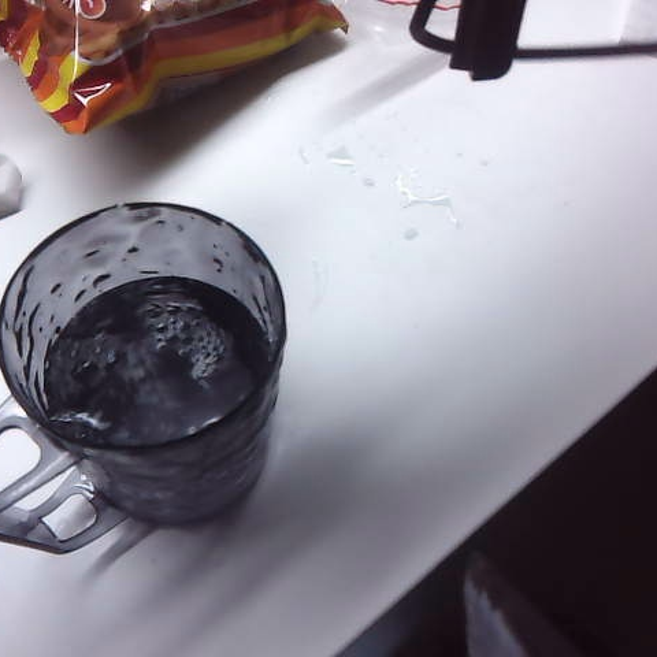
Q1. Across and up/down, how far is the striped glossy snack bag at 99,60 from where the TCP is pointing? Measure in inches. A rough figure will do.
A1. left 3, up 2

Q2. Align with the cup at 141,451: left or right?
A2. left

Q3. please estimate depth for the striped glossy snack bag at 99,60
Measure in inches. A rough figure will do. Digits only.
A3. 11

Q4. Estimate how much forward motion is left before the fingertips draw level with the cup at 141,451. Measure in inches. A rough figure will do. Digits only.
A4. 2

